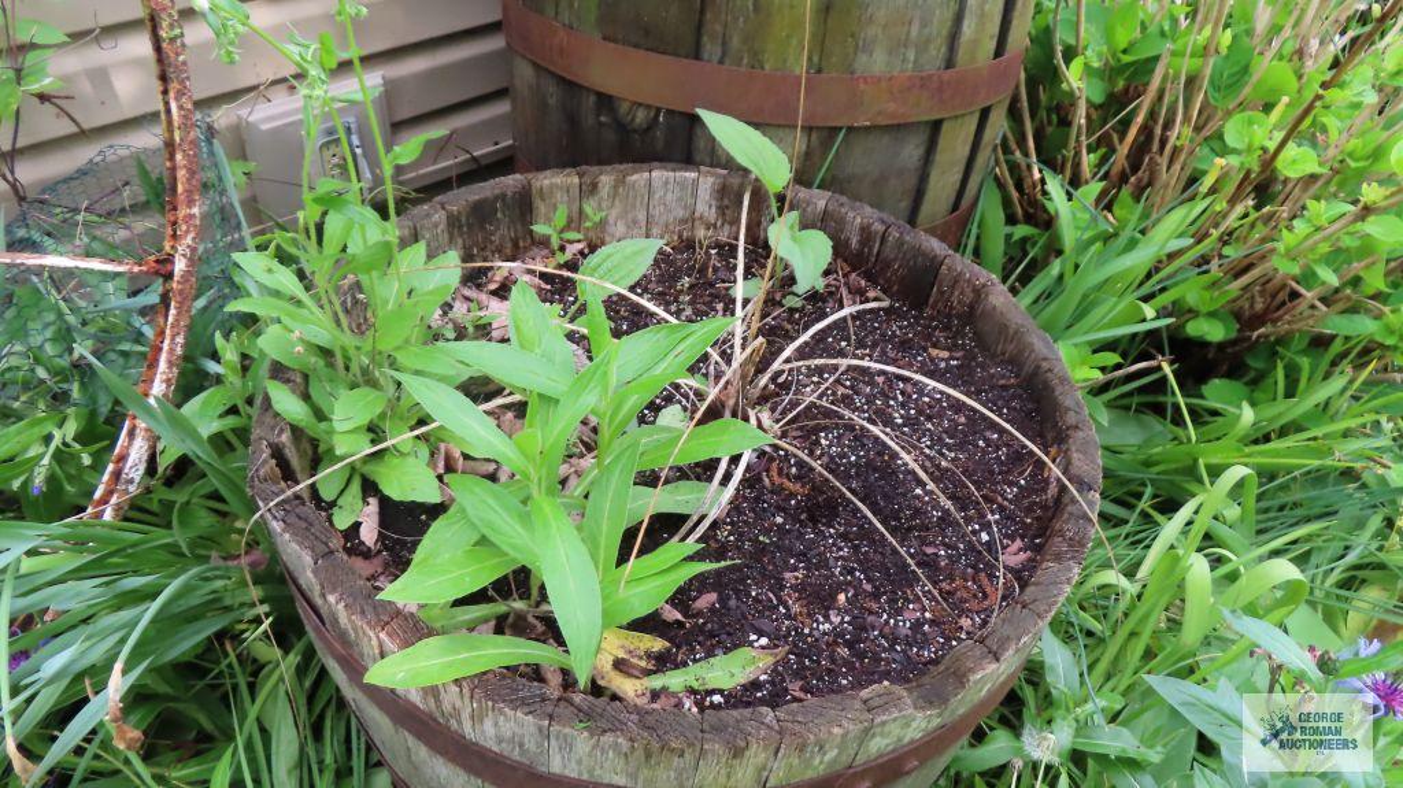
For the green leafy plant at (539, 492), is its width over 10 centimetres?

yes

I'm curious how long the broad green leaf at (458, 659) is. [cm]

11.7

